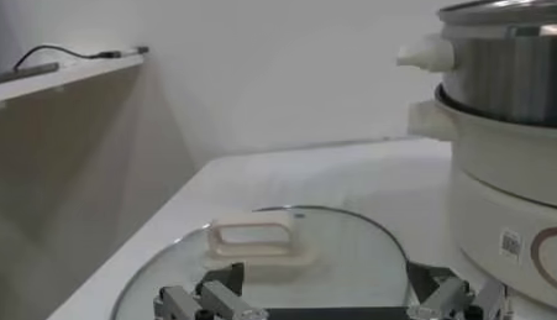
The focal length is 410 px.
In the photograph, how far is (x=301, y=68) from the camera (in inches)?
27.52

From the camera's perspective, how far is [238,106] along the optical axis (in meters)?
0.748

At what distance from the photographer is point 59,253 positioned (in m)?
0.969

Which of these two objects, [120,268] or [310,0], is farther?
[310,0]

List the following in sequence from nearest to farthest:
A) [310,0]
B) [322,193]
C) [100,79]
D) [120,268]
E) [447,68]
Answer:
[447,68] < [120,268] < [322,193] < [310,0] < [100,79]

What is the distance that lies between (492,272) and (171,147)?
0.632 metres

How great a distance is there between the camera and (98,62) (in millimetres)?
656

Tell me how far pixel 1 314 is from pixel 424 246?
1160mm

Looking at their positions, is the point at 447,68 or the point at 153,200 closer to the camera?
the point at 447,68

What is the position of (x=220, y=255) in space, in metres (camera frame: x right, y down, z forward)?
(-0.056, 0.093, 0.401)

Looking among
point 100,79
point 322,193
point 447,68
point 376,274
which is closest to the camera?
point 447,68

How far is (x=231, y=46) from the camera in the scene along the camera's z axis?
0.714 metres

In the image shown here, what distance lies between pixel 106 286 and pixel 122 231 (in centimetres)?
49.6

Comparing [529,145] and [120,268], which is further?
[120,268]

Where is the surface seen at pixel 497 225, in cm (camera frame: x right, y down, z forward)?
(16.6, 4.9, 29.7)

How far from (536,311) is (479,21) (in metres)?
0.216

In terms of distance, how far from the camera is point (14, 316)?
3.554 feet

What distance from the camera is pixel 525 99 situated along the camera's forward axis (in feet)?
0.827

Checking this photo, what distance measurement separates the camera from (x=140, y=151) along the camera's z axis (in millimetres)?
824

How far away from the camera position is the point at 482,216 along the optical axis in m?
0.311

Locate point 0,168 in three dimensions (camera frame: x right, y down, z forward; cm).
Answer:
(-60.4, 2.0, 91.8)

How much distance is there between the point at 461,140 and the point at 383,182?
0.783ft

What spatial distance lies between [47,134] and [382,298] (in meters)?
0.786
